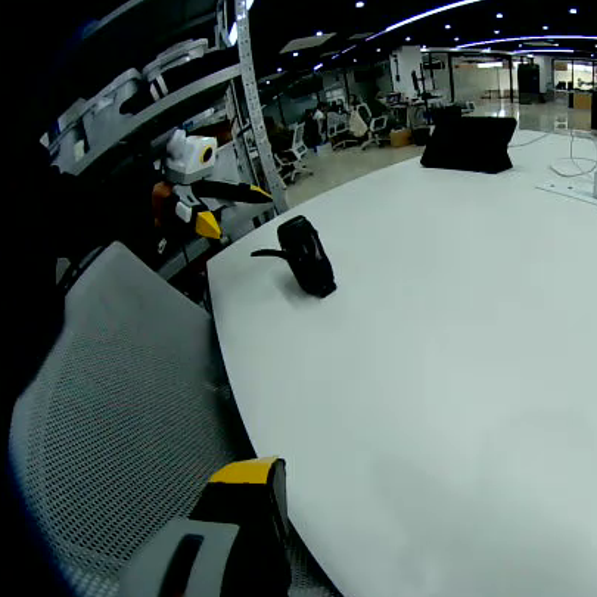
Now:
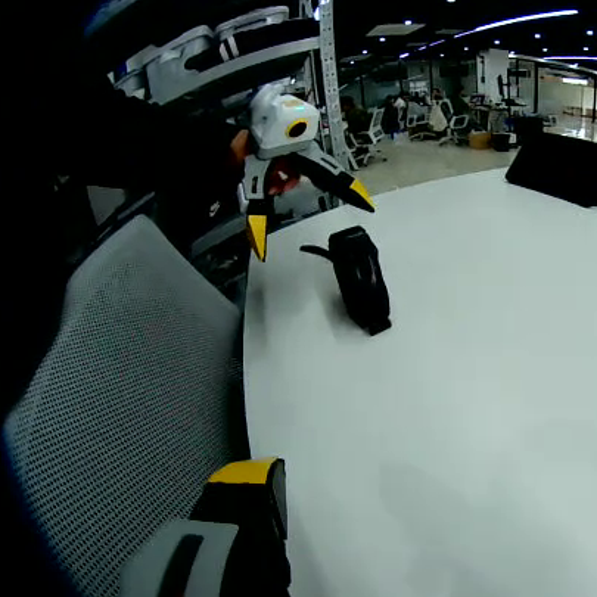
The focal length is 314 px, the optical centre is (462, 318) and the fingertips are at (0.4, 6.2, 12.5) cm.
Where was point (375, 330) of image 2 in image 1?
[325, 293]
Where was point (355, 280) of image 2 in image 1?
[303, 255]
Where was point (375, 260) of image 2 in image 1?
[316, 238]
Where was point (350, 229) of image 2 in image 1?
[292, 219]
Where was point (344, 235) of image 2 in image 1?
[288, 224]
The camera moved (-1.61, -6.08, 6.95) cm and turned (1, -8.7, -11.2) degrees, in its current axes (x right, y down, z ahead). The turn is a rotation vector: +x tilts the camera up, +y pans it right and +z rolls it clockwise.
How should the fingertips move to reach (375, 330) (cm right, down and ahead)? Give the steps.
Same point in image 1: (325, 293)
Lens distortion: too large to triangulate
Estimated depth ~ 30.2 cm
Right of the camera = (x - centre x) * depth / focal length = (375 - 462) * 30.2 / 314 = -8.4 cm
Down from the camera = (y - centre y) * depth / focal length = (330 - 318) * 30.2 / 314 = 1.2 cm
From the fingertips = (right, down, depth) - fingertips = (-8.4, 1.2, 30.2) - (0.4, 6.2, 12.5) = (-8.8, -5.0, 17.7) cm
Is that point where the fingertips would close? no
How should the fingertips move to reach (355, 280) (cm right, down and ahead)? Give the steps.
Same point in image 1: (303, 255)
Lens distortion: too large to triangulate
Estimated depth ~ 28.6 cm
Right of the camera ~ -10.1 cm
Down from the camera ~ -3.6 cm
From the fingertips = (right, down, depth) - fingertips = (-10.1, -3.6, 28.6) - (0.4, 6.2, 12.5) = (-10.5, -9.8, 16.1) cm
Is that point where the fingertips would close? no
